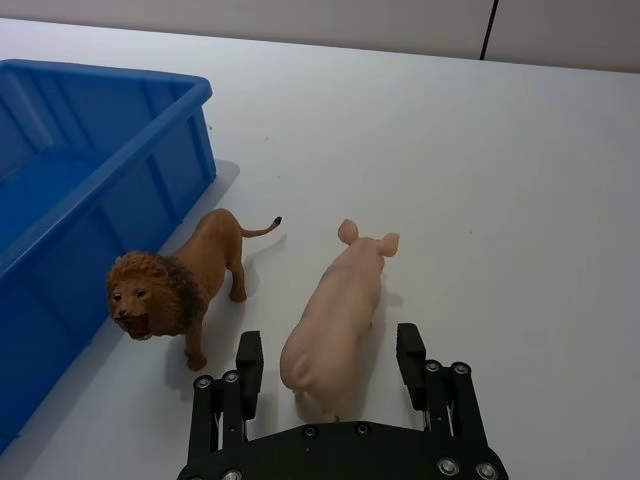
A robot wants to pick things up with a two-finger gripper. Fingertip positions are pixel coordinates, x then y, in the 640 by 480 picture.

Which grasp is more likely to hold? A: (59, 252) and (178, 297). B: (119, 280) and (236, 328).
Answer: B

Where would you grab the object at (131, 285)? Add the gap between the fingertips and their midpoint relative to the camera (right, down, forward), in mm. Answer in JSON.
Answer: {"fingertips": [[96, 297], [246, 314]], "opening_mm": 67, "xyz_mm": [-63, 28, 166]}

